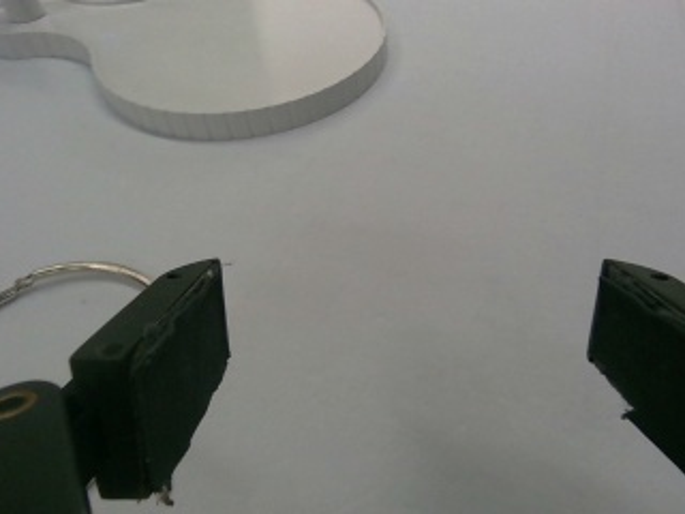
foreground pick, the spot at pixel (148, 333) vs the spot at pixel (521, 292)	the spot at pixel (148, 333)
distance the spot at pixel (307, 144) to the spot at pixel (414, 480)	15.7 centimeters
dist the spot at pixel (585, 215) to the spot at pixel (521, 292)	5.2 centimeters
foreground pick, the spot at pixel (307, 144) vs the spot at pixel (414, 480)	the spot at pixel (414, 480)
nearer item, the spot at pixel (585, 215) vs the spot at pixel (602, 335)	the spot at pixel (602, 335)
